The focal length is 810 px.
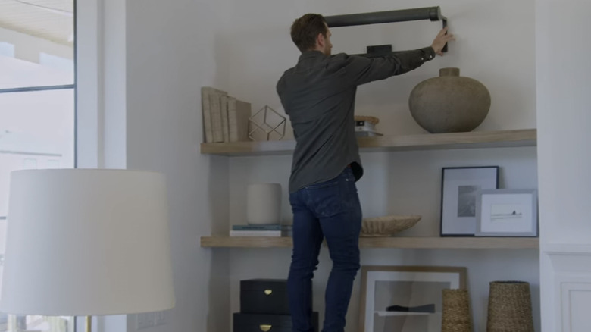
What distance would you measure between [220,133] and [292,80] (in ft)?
2.36

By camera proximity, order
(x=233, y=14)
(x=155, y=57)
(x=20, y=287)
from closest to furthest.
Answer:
(x=20, y=287), (x=155, y=57), (x=233, y=14)

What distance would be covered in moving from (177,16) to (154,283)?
2.28 m

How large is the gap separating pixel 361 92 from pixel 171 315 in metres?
1.51

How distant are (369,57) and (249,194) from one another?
94cm

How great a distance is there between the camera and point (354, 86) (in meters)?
3.67

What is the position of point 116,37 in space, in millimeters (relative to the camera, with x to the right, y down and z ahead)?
(-788, -565, 3582)

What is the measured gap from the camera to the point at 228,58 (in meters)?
4.59

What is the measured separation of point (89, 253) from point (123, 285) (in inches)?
4.4

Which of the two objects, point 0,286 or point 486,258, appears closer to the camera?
point 0,286

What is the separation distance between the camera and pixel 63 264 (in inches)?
76.0

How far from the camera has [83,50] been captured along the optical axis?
3541 millimetres

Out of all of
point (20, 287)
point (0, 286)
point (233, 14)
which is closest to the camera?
point (20, 287)

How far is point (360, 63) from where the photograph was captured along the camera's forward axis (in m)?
3.63

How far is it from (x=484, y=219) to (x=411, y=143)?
0.50 meters

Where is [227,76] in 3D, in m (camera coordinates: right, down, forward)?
(-0.38, -0.50, 4.58)

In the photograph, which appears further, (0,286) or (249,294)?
(249,294)

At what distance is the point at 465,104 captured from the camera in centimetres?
381

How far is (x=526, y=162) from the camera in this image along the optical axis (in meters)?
3.99

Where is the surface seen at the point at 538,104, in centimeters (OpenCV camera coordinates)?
(102, -26, 343)

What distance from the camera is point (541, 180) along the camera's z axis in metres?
3.40

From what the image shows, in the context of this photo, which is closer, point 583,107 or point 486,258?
point 583,107

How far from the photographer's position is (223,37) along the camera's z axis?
4547 millimetres
